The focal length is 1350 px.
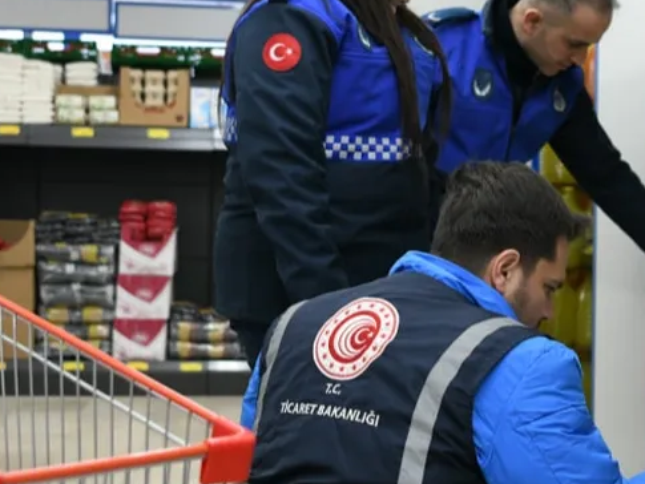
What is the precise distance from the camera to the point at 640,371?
369 centimetres

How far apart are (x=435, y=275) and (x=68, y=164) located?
6.39 meters

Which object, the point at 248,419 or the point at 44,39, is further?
the point at 44,39

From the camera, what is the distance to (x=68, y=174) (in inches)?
314

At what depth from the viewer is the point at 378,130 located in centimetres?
250

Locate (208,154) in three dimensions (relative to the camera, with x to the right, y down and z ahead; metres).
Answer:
(-0.67, -0.51, 8.01)

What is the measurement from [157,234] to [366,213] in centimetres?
471

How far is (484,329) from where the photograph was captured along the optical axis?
1647 mm

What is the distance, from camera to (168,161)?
314 inches

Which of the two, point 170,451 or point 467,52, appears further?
point 467,52

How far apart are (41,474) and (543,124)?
213cm

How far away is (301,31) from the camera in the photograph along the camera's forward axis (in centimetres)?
239

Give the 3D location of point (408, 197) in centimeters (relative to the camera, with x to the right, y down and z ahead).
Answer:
(16, -8, 253)

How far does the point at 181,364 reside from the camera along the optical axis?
720 centimetres

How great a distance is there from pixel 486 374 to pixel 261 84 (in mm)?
938

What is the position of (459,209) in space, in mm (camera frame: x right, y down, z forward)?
(195, -46, 1906)

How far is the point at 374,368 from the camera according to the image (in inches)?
66.0

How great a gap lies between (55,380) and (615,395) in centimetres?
333

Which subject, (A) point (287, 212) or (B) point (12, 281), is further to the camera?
(B) point (12, 281)

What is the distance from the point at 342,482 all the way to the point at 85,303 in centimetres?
571

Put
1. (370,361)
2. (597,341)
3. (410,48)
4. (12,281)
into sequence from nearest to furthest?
(370,361) → (410,48) → (597,341) → (12,281)

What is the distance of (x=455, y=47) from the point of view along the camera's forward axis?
2900mm

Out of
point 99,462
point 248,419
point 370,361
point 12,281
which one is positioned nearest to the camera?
point 99,462
